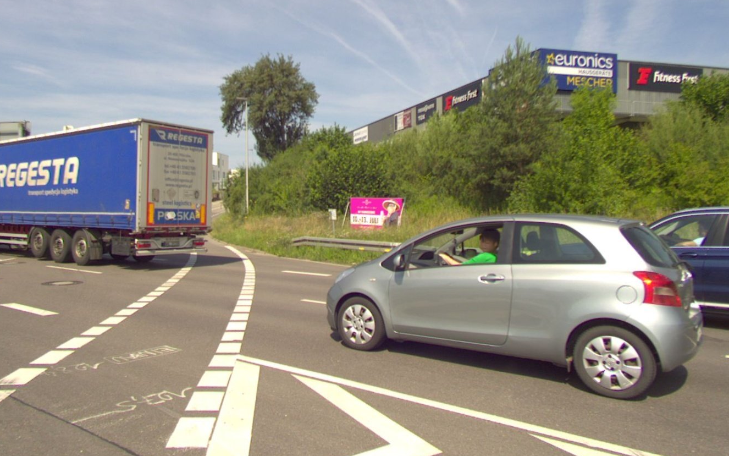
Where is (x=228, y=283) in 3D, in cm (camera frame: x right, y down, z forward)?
(-311, 122, 1229)

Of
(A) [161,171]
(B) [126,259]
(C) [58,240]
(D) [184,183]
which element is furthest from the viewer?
(B) [126,259]

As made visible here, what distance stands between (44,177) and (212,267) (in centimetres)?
618

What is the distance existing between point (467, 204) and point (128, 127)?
19.3 meters

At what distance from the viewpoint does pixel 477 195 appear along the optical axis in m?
31.0

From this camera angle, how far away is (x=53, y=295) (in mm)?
9844

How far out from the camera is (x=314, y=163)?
37.3 m

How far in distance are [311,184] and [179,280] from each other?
2001 centimetres

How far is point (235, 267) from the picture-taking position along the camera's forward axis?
16.1 m

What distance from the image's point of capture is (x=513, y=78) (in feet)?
87.8

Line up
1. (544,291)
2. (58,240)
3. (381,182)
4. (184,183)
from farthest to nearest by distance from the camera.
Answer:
(381,182), (58,240), (184,183), (544,291)

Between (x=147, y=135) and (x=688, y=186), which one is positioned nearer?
(x=147, y=135)

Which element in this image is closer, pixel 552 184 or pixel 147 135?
pixel 147 135

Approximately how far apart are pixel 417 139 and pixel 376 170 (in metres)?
3.95

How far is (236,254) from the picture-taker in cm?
2167

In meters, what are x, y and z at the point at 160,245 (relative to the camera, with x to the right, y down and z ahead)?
(-5.22, 0.44, 13.53)

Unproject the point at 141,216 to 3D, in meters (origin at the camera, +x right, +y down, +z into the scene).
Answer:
(-5.75, -0.28, 13.55)

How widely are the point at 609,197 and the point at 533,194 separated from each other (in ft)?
12.7

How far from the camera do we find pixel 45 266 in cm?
1530

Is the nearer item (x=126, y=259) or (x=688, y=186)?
(x=126, y=259)

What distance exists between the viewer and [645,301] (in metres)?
4.67

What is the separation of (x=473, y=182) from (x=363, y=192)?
6.00 metres

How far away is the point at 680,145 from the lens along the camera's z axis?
26904 millimetres
